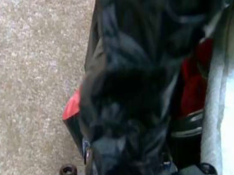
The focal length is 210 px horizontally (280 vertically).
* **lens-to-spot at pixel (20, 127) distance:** 0.252 m.
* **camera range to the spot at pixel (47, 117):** 0.263 m.
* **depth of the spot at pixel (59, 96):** 0.274 m.
